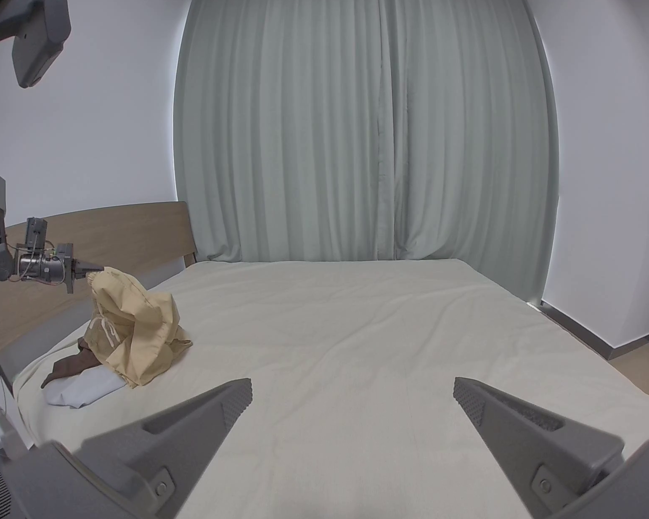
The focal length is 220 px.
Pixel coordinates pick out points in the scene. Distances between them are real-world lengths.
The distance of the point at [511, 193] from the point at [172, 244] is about 2.3 m.
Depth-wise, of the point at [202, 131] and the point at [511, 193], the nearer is the point at [511, 193].
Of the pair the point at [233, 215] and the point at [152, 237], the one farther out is the point at [233, 215].
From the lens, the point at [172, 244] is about 1.4 m away.
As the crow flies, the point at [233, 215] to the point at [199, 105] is 0.9 m.
